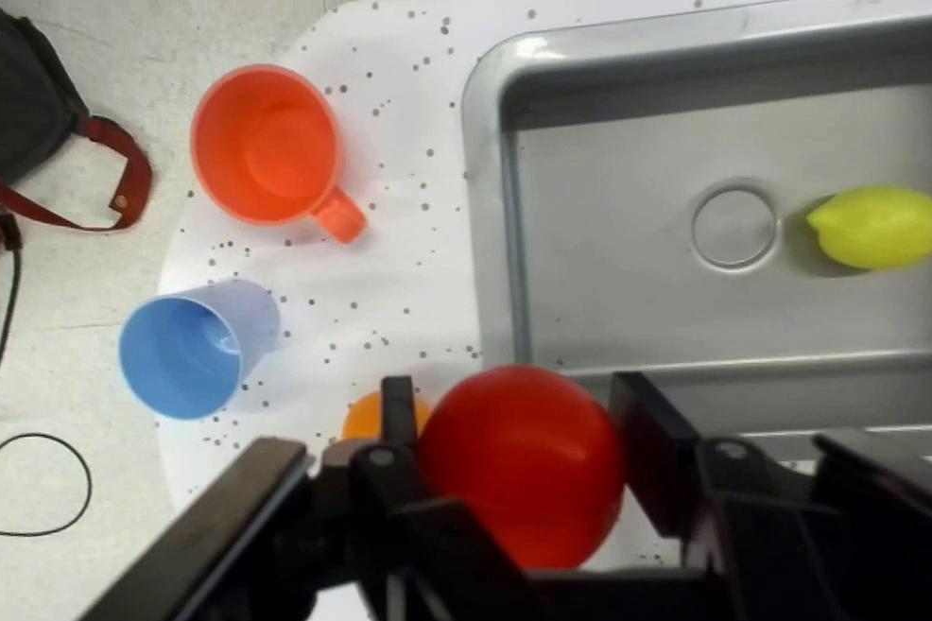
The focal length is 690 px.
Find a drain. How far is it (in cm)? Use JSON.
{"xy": [733, 228], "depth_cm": 33.2}
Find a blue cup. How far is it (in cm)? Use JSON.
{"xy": [201, 346], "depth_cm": 28.7}
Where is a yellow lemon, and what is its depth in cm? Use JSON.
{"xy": [881, 228], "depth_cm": 29.1}
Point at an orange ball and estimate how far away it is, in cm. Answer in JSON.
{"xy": [363, 418], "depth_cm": 29.6}
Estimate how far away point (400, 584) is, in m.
0.100
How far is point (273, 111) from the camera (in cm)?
29.0
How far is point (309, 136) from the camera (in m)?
0.292
